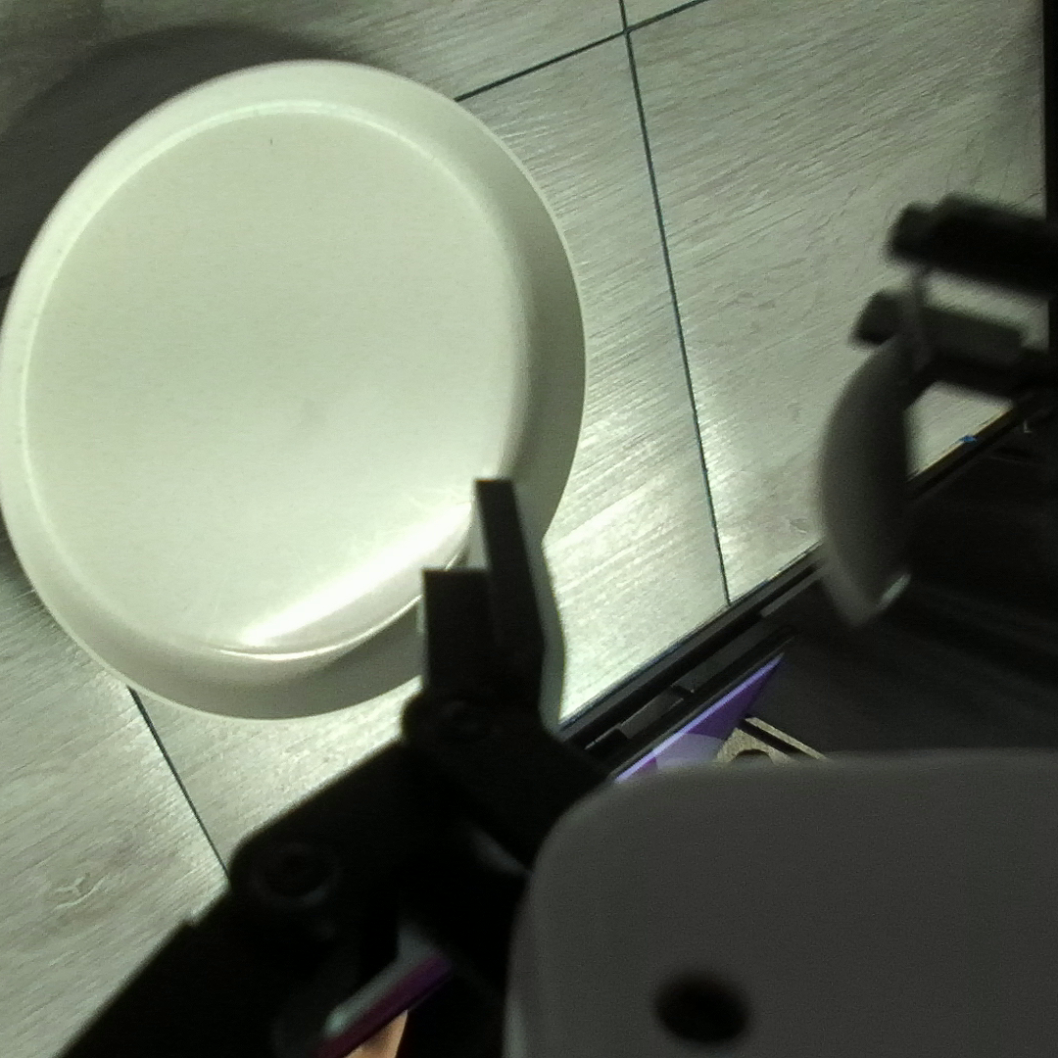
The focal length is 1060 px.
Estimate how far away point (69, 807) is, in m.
0.416
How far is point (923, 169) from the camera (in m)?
0.585
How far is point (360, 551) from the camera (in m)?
0.454
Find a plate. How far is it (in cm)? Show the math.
Position in the image: (292, 347)
Opposite edges: (67, 631), (496, 140)
Size in pixels = sqrt((496 - 67)^2 + (631 - 140)^2) = 652 px
Actual size ≈ 25.1 cm
Depth = focal length * actual size / size in pixels = 1060 * 25.1 / 652 = 40.8 cm
